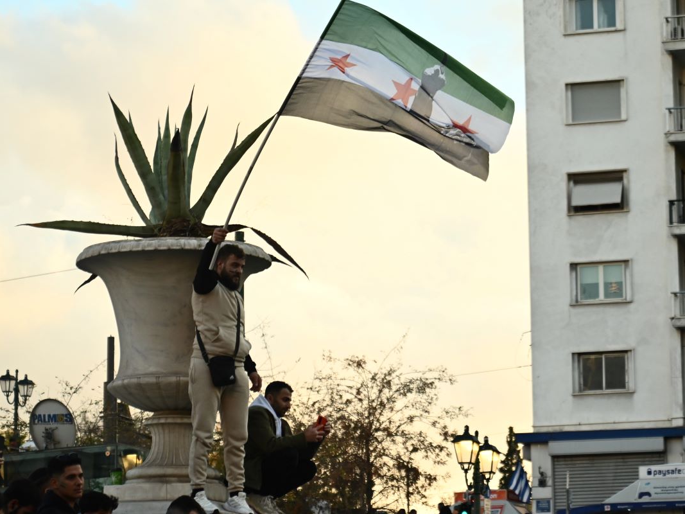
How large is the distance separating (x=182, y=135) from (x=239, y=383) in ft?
9.46

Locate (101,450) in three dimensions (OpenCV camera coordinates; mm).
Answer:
(-2927, 2347, 17272)

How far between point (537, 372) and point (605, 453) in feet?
10.9

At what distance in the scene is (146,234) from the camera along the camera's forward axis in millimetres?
11590

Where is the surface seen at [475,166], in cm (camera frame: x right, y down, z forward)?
(130, -89, 1387)

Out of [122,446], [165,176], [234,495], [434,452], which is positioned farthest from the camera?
[434,452]

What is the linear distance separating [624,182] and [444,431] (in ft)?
32.6

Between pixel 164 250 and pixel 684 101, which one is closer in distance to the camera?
pixel 164 250

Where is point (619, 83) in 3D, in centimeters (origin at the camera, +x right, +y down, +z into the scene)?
(878, -551, 4509)

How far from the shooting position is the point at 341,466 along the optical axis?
38845 mm

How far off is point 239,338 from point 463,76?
464 cm

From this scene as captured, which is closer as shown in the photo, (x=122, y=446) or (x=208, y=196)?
(x=208, y=196)

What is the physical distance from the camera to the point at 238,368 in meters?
10.4

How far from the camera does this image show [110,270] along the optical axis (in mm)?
11147

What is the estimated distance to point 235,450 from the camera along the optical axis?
1020 centimetres

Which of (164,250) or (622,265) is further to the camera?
(622,265)

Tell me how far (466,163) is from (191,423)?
4.26 m

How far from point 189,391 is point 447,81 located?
474cm

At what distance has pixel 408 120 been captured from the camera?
517 inches

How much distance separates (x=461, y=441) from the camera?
2505cm

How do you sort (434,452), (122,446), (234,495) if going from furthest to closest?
(434,452)
(122,446)
(234,495)

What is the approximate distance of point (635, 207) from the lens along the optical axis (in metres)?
44.4

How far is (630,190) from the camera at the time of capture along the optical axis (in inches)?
1754
